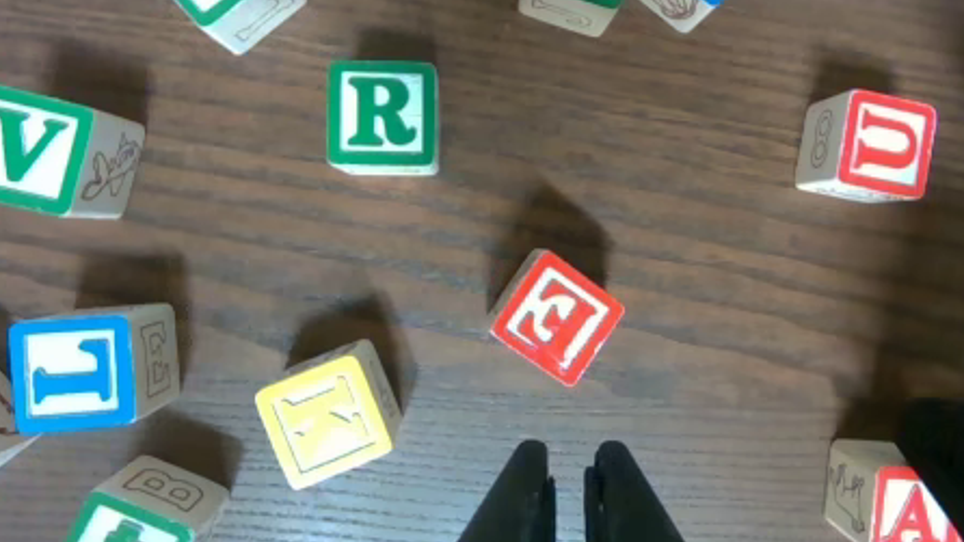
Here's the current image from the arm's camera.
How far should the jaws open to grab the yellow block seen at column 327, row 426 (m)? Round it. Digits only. 0.03
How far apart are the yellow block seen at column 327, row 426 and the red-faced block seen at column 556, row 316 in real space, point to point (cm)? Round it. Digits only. 7
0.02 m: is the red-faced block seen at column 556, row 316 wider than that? Yes.
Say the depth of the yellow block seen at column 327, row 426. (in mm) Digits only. 195
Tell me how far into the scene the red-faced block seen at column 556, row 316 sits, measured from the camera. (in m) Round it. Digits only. 0.20
